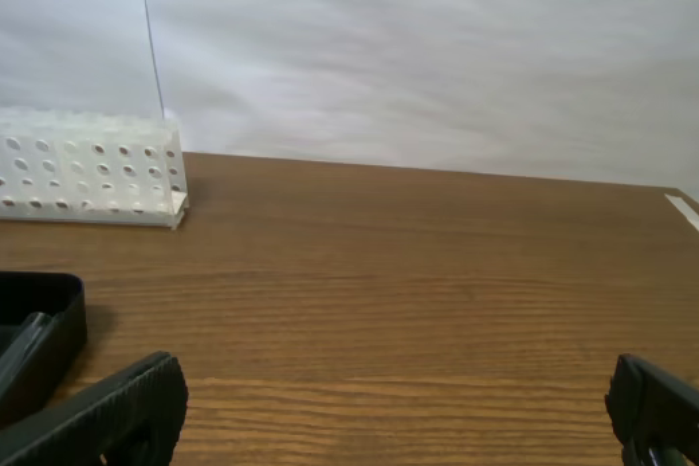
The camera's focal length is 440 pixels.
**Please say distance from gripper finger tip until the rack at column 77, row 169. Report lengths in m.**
0.431

